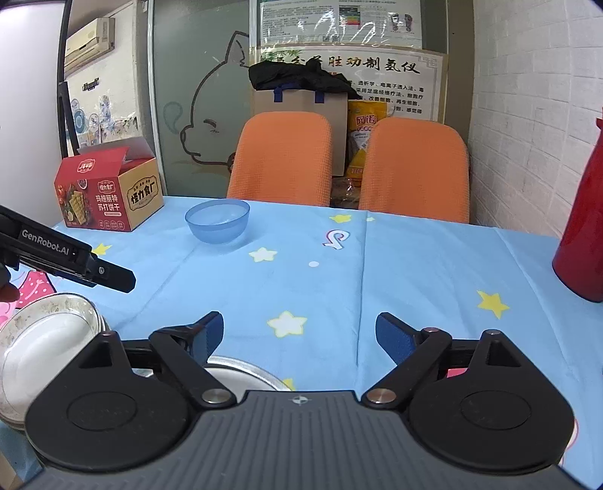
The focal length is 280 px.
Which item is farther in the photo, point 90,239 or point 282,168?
point 282,168

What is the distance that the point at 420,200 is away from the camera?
85.6 centimetres

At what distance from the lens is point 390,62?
1.044 metres

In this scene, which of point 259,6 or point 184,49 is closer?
point 259,6

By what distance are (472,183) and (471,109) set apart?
36.9cm

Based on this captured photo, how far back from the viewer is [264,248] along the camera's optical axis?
15.70 inches

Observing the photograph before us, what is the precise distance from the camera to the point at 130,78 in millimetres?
1380

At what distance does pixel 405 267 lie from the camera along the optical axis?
35.5 centimetres

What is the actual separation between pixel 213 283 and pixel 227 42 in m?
1.445

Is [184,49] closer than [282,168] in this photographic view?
No

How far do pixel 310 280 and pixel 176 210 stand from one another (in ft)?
1.122

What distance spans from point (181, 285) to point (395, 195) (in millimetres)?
740

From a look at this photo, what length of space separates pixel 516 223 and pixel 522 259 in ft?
1.397

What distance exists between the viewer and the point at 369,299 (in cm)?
30.3

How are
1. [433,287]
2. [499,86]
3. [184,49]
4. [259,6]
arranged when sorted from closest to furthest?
1. [433,287]
2. [499,86]
3. [259,6]
4. [184,49]

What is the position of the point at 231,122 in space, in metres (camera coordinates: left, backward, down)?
(0.389, -1.420, -0.680)

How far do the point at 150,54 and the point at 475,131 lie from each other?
6.129ft

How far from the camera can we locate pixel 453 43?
0.897 m

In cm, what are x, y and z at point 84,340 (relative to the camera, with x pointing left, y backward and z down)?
(21.8, -20.9, 9.6)

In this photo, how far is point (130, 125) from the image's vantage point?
155.5cm

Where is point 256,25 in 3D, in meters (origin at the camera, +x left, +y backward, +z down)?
(0.226, -1.077, -1.105)

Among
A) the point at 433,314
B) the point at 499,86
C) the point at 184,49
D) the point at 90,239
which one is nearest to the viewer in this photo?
the point at 433,314

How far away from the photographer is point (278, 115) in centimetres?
89.1
